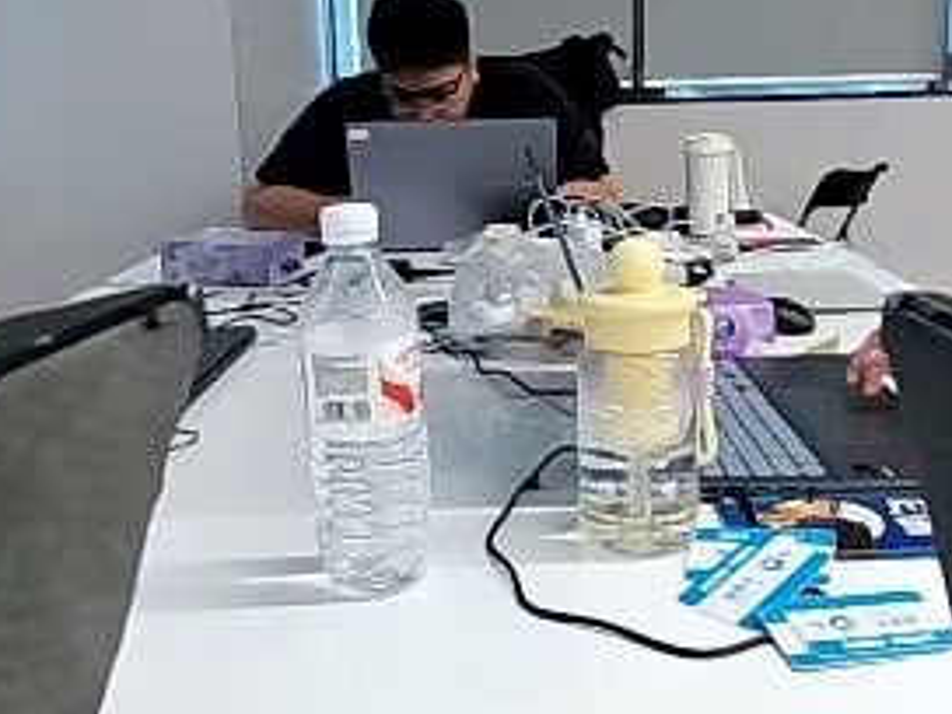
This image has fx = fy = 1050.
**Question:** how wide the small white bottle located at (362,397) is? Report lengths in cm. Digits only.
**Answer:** 6.5

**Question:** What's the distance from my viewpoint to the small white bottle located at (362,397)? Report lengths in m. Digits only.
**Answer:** 0.593

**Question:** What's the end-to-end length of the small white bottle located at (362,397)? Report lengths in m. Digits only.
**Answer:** 0.230

